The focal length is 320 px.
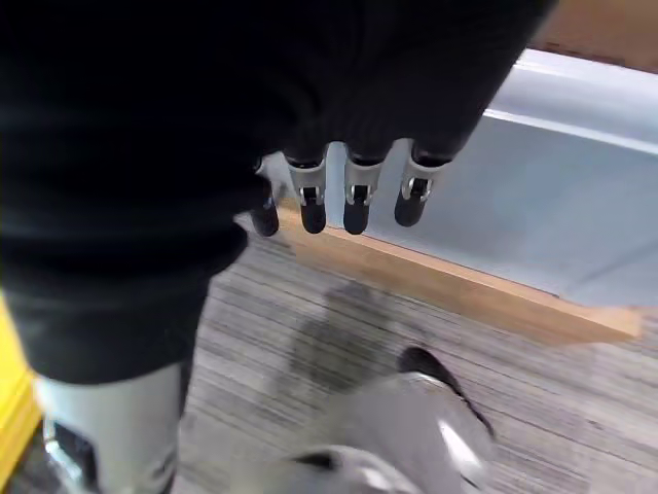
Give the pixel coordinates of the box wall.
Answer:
[586,197]

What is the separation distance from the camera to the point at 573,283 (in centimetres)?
32.6

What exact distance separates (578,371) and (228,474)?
0.572 meters

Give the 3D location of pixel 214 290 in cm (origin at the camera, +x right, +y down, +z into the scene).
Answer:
(-19.3, 5.6, 64.2)

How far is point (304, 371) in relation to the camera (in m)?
0.568

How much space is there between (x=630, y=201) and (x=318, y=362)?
461mm

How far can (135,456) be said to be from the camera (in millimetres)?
91

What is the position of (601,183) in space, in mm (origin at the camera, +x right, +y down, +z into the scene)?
(182, -50, 205)

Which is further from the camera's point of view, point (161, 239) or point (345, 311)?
point (345, 311)

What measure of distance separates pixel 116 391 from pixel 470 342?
55.0 centimetres

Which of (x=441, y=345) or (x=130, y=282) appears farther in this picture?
(x=441, y=345)

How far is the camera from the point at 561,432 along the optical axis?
18.59 inches

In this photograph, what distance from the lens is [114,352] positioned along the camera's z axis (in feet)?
0.232

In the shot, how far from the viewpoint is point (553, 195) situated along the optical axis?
0.232 meters

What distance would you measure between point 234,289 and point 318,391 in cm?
24.5

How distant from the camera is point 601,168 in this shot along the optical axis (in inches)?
7.65

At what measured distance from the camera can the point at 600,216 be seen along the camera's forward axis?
0.232 m

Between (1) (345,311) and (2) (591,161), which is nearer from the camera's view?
(2) (591,161)
